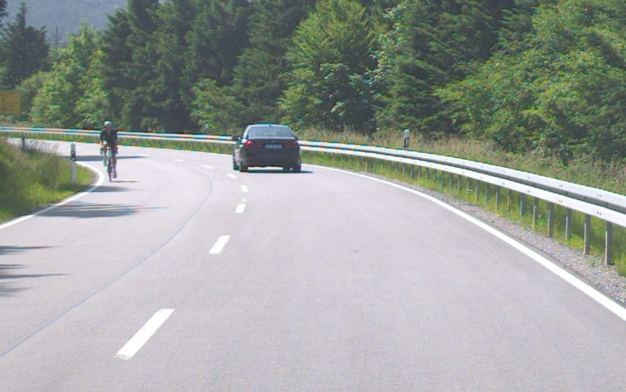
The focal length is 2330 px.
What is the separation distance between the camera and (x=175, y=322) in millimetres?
17815

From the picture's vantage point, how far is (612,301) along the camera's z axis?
19537mm

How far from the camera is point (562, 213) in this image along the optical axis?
3340 cm

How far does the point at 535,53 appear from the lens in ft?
249

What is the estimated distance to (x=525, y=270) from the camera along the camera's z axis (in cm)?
2365

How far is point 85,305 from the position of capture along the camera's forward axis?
19.6m

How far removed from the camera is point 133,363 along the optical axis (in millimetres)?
14876

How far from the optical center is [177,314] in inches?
731

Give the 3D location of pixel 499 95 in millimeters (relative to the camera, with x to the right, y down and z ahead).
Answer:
(6047, -3230, 75462)

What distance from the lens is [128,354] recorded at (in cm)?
1543
